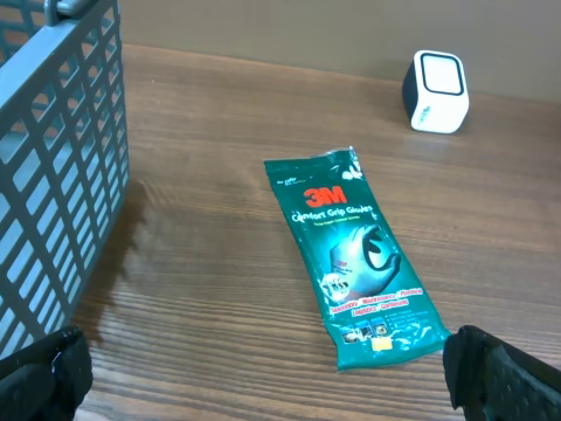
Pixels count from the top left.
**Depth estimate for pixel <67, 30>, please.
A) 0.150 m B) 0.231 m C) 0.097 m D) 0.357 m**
B)

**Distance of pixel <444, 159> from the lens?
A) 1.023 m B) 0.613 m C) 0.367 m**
B)

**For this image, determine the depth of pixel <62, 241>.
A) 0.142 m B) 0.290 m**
B)

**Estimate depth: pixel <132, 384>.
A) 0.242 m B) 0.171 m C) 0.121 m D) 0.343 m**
D)

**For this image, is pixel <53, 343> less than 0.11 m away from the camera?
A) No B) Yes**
B)

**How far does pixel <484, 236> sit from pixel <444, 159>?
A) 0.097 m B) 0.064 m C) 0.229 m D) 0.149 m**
D)

